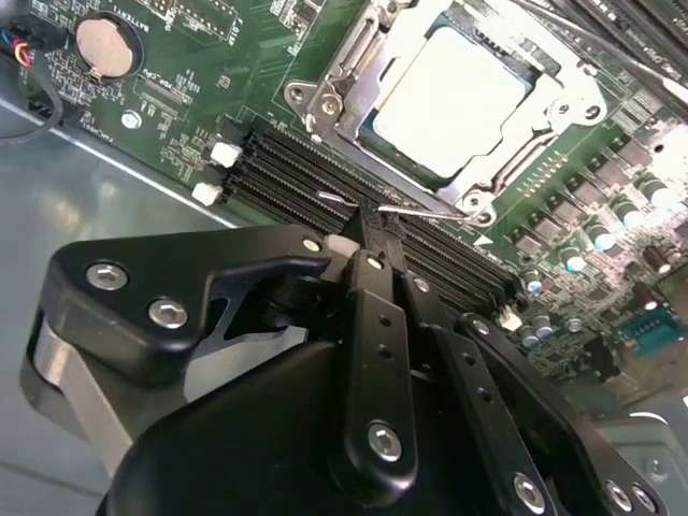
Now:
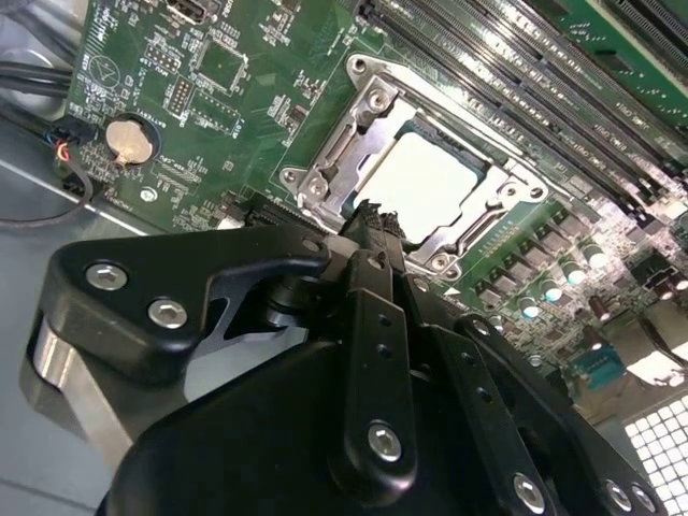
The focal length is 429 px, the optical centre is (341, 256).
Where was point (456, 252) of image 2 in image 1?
[492, 189]
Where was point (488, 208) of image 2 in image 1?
[534, 132]
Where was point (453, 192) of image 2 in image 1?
[493, 110]
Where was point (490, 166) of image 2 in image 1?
[540, 74]
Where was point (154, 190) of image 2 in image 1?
[137, 115]
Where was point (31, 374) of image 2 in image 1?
on the gripper
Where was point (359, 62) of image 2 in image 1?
out of view
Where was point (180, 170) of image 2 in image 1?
[167, 88]
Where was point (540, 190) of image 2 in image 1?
[597, 110]
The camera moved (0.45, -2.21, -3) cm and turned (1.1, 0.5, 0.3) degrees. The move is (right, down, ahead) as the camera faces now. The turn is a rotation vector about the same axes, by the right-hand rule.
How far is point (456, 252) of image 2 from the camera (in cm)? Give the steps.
Match in image 1: (492, 189)
Lens distortion: small
Corrected for the turn = (492, 189) rotated by (-1.1, -0.5, -0.3) degrees = (487, 197)
Shift in y = 197 - 252 = -55 px
Pixels from centre = 197 - 256 = -59 px
Depth = (focal length * move down - pixels from centre * move ahead) / shift = (429 * (-2.21) - (-59) * (-3)) / (-55) = (-948.09 - 177) / (-55) = -1125.09 / (-55) = 20.5 cm
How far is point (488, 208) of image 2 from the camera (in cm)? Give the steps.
Match in image 1: (534, 132)
Lens distortion: small
Corrected for the turn = (534, 132) rotated by (-1.1, -0.5, -0.3) degrees = (528, 140)
Shift in y = 140 - 208 = -68 px
Pixels from centre = 140 - 256 = -116 px
Depth = (focal length * move down - pixels from centre * move ahead) / shift = (429 * (-2.21) - (-116) * (-3)) / (-68) = (-948.09 - 348) / (-68) = -1296.09 / (-68) = 19.1 cm
